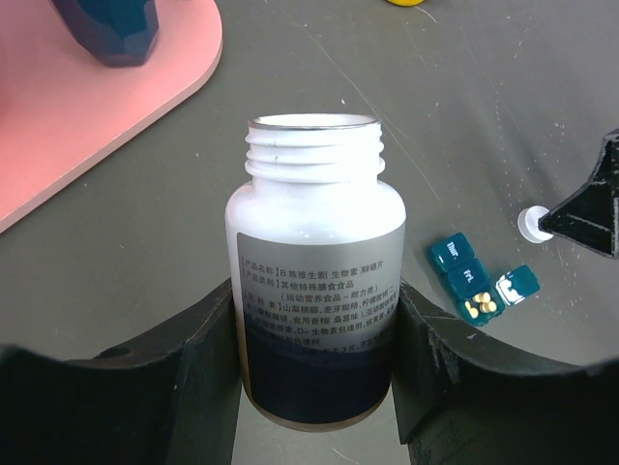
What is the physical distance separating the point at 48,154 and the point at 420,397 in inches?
14.20

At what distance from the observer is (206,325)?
9.2 centimetres

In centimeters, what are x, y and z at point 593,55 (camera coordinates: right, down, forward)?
(37.7, -24.0, 50.5)

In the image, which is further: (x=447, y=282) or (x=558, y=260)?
(x=558, y=260)

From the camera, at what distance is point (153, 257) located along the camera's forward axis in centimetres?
34.2

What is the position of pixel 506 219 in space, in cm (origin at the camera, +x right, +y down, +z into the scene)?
(21.2, -1.5, 41.4)

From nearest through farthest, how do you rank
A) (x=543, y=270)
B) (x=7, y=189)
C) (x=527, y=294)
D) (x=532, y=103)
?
(x=7, y=189) < (x=527, y=294) < (x=543, y=270) < (x=532, y=103)

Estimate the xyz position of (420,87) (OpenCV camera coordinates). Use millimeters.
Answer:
(125, -171, 442)

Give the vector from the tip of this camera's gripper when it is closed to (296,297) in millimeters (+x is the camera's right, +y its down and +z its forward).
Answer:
(-5, -4, -58)

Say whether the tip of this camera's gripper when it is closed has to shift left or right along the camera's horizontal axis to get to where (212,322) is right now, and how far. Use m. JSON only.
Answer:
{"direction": "left", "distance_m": 0.026}

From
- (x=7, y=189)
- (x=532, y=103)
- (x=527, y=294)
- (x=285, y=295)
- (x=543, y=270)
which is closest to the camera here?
(x=285, y=295)

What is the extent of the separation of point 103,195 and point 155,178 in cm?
4.8

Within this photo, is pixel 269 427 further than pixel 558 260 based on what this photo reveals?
No

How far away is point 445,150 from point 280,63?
0.21m

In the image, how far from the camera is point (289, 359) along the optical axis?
0.10 meters

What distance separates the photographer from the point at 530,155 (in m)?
0.44

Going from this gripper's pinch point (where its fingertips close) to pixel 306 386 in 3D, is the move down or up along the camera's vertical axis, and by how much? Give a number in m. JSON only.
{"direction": "down", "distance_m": 0.021}

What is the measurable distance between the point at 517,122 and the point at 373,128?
0.44m

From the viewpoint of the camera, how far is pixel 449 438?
2.96 inches

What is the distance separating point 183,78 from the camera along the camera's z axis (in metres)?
0.36

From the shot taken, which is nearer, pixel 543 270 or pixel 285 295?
pixel 285 295

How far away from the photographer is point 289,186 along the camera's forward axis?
0.09 m

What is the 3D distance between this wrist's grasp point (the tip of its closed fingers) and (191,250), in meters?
0.23

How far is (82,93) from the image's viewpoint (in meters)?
0.34

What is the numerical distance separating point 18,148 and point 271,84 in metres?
0.24

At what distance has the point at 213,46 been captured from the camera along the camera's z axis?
14.93 inches

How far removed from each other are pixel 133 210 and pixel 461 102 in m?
0.38
